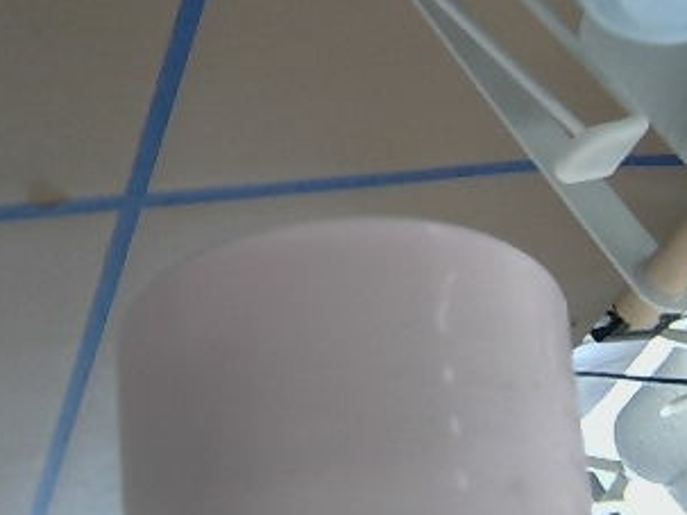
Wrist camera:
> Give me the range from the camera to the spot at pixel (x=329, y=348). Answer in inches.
roughly 4.6 inches
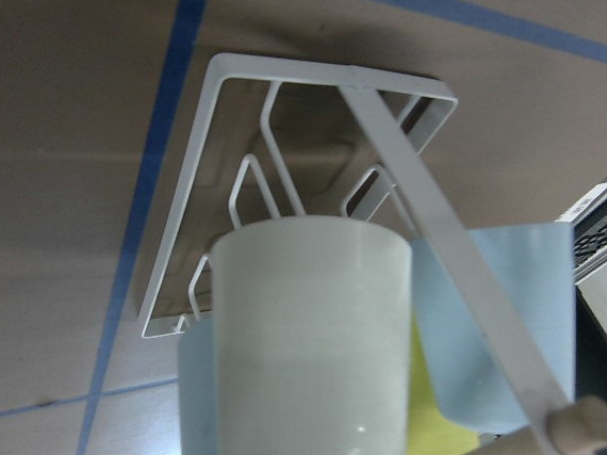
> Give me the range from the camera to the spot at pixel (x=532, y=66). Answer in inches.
roughly 10.9 inches
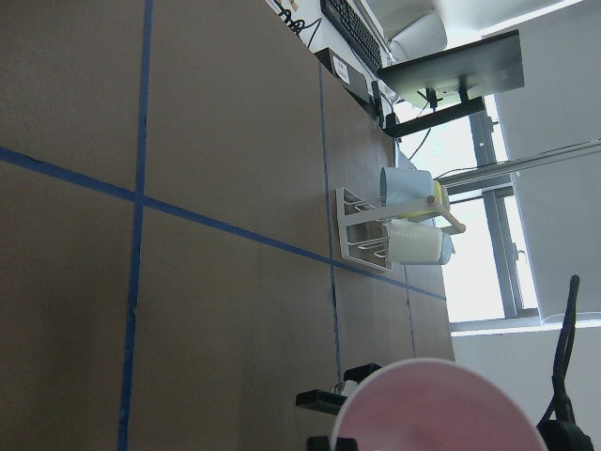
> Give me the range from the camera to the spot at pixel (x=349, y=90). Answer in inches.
roughly 42.5 inches
